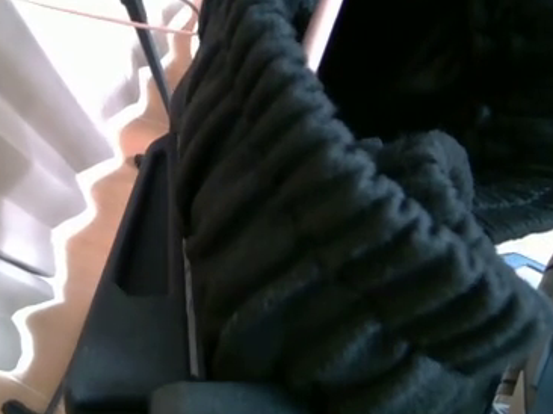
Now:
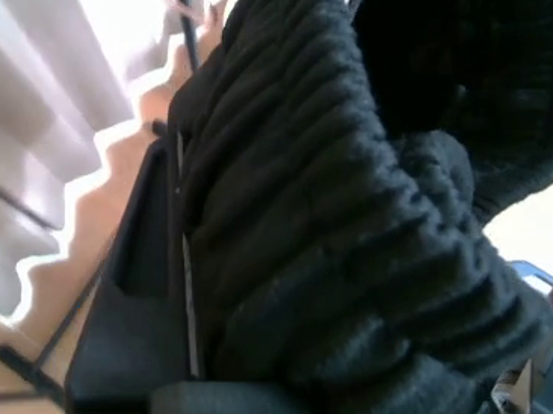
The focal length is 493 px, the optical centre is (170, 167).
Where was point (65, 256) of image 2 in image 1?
[61, 300]
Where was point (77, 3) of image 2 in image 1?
[40, 51]
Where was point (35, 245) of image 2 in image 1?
[29, 294]
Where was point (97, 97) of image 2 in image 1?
[73, 139]
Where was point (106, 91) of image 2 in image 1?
[82, 132]
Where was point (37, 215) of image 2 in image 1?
[26, 264]
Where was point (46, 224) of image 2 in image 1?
[36, 272]
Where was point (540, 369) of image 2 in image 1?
[531, 382]
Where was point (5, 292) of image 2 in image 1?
[4, 345]
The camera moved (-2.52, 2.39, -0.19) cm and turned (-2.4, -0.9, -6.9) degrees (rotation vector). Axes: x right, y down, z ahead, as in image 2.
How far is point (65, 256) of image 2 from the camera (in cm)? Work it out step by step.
In image 1: (61, 300)
Lens distortion: small
Corrected for the turn = (61, 300) rotated by (2.4, 0.9, 6.9) degrees = (56, 264)
Parallax in x = 56 - 65 = -9 px, too small to triangulate
Estimated depth: about 138.3 cm
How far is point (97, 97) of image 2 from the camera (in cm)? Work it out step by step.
In image 1: (73, 139)
Lens distortion: small
Corrected for the turn = (73, 139) rotated by (2.4, 0.9, 6.9) degrees = (86, 107)
Parallax in x = 86 - 97 = -11 px
Pixels from centre = 86 - 170 = -84 px
Depth = (focal length * move right - pixels from centre * move ahead) / parallax = (493 * (-2.52) - (-84) * (-0.19)) / (-11) = (-1242.36 - 15.96) / (-11) = -1258.32 / (-11) = 114.4 cm
